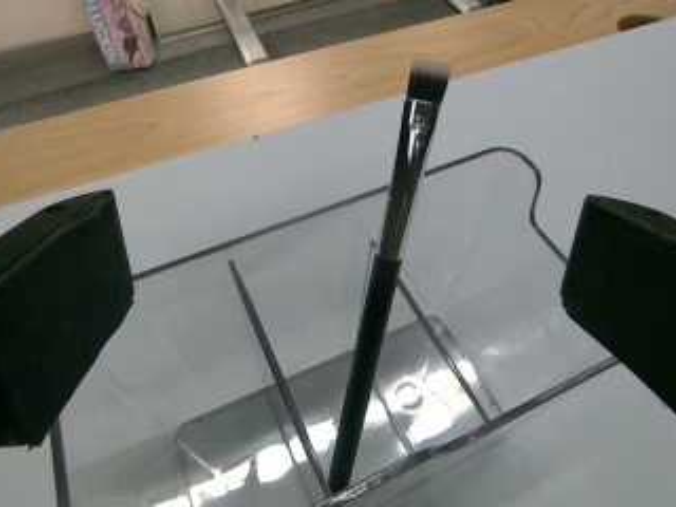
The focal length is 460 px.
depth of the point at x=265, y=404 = 18.5 cm
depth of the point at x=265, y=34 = 153.7 cm
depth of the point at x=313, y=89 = 34.3 cm
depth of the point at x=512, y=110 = 29.8 cm
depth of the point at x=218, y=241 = 23.5 cm
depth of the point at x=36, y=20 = 136.6 cm
